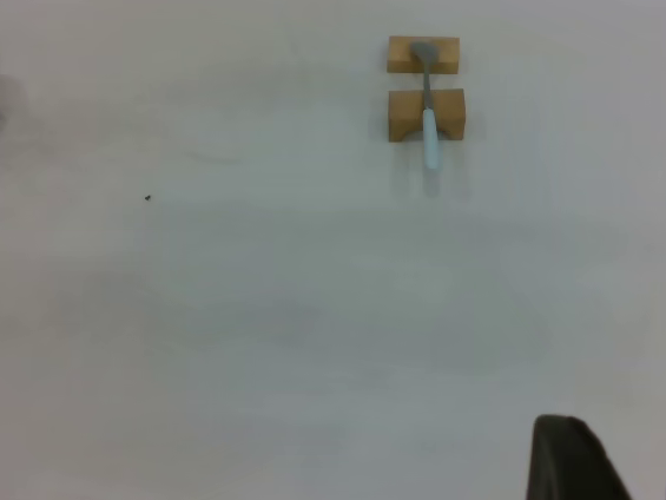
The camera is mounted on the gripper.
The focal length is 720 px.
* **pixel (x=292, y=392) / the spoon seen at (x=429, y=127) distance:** 0.235 m
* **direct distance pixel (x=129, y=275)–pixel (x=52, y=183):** 0.111 m
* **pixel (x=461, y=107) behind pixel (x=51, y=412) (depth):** 0.096 m
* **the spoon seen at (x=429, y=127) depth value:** 0.570 m
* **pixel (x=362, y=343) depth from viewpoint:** 0.507 m
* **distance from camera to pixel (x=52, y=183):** 0.583 m
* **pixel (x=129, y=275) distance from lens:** 0.539 m
